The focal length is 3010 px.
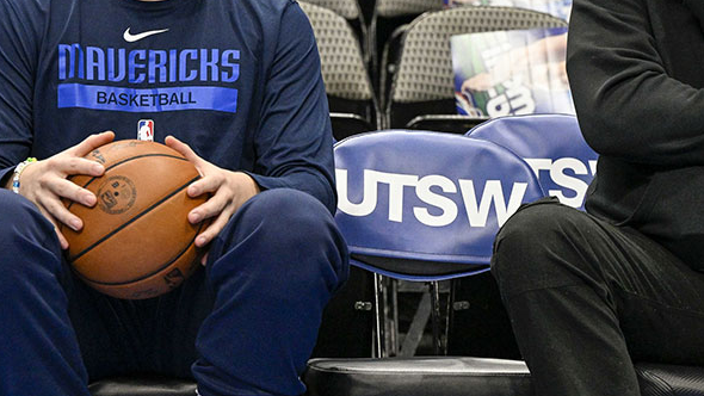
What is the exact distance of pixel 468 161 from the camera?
6.33m

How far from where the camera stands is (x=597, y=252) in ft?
16.7

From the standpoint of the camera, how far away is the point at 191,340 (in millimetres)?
5336

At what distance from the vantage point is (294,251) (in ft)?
16.2

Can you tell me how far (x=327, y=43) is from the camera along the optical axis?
28.0 ft

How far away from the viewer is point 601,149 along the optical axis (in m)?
5.43

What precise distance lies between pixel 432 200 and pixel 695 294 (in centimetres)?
115

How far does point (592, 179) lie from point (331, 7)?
3367 mm

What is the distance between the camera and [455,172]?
6.32 meters

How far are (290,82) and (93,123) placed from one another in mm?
407

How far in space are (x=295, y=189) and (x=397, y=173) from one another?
102cm

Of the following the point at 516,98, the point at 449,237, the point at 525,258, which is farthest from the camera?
the point at 516,98

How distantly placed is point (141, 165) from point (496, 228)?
1.34 meters

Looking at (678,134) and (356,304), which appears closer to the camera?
(678,134)

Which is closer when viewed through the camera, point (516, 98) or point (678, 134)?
point (678, 134)

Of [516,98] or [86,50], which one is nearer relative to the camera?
[86,50]

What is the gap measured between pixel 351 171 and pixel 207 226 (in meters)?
1.21

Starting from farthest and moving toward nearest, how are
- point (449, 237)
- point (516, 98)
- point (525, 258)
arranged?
1. point (516, 98)
2. point (449, 237)
3. point (525, 258)

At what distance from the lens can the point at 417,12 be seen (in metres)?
9.74

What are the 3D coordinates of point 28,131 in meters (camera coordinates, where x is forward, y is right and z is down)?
(5.62, -0.60, -0.12)

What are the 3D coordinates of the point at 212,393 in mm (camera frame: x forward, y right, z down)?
(4881, -225, 315)

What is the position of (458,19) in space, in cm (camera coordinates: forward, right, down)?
(862, 31, -51)

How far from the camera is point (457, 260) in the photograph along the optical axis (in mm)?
6135
